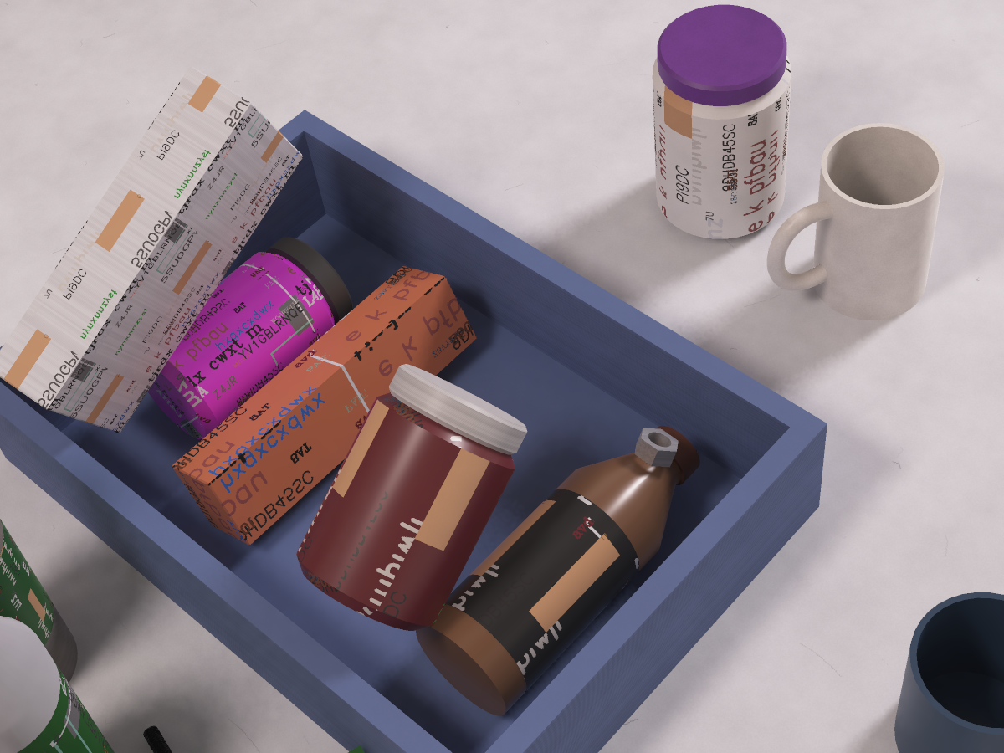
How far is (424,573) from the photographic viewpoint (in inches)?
29.40

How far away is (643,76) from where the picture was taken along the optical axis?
1.088 metres

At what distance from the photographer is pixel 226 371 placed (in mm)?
891

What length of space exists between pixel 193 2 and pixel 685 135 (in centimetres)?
43.6

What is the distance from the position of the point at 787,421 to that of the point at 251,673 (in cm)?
30.2

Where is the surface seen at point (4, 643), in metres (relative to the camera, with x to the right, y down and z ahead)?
(-0.207, 0.111, 0.681)

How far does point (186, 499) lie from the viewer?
0.909 metres

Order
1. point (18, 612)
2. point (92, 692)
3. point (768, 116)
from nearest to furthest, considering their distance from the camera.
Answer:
1. point (18, 612)
2. point (92, 692)
3. point (768, 116)

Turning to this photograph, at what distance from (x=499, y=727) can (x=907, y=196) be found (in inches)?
15.17

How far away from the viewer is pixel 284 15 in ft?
3.817

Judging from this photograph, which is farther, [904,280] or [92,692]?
[904,280]

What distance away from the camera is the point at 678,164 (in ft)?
3.116

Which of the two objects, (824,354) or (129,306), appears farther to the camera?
(824,354)

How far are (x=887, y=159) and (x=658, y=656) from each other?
0.323 meters

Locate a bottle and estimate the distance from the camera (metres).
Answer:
(553,576), 0.790 metres

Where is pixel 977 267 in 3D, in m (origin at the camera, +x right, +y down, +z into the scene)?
(0.279, -0.064, 0.959)

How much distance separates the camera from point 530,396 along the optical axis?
3.050 ft

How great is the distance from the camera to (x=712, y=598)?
811 millimetres
